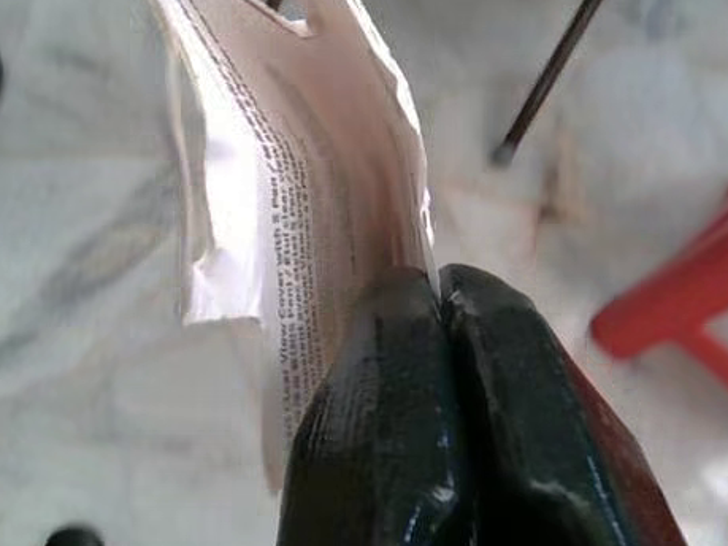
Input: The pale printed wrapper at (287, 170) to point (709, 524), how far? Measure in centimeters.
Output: 71 cm
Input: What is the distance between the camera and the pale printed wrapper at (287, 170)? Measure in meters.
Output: 0.13 m
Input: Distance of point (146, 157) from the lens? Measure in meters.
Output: 0.83 m
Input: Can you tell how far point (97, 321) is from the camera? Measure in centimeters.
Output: 72 cm
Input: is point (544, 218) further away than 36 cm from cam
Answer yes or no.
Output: yes
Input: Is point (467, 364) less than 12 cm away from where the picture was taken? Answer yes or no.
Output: yes
